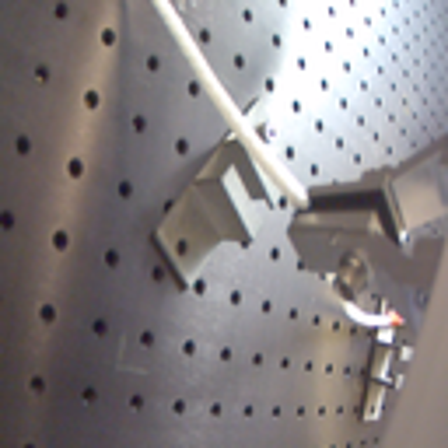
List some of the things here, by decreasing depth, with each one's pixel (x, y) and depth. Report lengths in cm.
1. metal bracket: [379, 372]; 30.0 cm
2. metal bracket: [222, 201]; 17.3 cm

